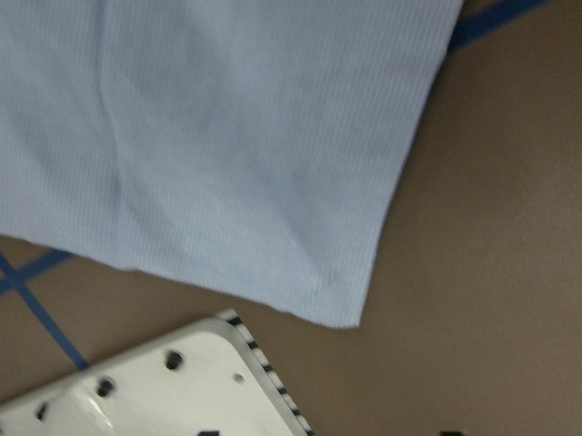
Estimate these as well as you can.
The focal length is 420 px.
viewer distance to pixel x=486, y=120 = 0.202 metres
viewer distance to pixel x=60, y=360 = 0.297 metres
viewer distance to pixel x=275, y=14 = 0.197 metres
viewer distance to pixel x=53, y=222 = 0.255 metres
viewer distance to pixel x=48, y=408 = 0.308 metres
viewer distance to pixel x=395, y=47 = 0.196 metres
